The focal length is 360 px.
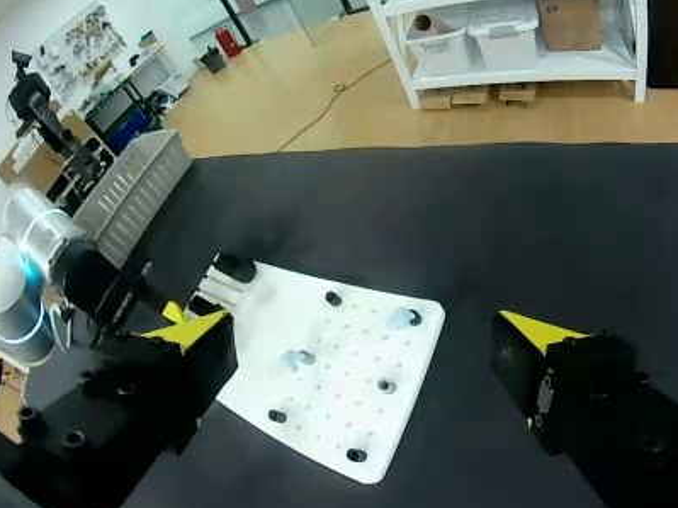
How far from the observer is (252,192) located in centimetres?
51.1

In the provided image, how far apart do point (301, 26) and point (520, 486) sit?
377.1cm

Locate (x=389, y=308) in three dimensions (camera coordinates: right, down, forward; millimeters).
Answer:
(42, 47, 303)

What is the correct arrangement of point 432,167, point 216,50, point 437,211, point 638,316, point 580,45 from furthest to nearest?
point 216,50 > point 580,45 > point 432,167 > point 437,211 > point 638,316

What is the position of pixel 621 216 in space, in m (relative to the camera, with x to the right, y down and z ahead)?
(0.239, -0.022, 0.238)

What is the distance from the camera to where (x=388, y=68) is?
6.724 ft

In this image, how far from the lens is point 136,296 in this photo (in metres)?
0.371

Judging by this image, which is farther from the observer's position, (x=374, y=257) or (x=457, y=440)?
(x=374, y=257)

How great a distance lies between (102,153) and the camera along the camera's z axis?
9.505ft

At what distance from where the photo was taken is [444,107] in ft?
5.213

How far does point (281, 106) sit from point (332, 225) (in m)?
2.258

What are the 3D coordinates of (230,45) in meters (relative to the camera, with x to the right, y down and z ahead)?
(-1.351, -2.376, 3.569)

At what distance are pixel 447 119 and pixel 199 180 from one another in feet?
4.249

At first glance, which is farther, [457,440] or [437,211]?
[437,211]

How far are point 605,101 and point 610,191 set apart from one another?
1.380 m

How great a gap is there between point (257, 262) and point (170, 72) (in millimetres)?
4555

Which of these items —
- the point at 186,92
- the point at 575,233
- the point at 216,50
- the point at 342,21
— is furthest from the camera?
the point at 186,92

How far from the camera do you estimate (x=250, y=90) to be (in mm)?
2830

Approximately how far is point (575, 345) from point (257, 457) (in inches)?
11.76

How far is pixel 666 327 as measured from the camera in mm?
177

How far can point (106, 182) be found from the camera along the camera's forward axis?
0.711m

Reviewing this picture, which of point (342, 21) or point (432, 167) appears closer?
point (432, 167)

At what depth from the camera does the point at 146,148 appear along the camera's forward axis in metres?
0.750
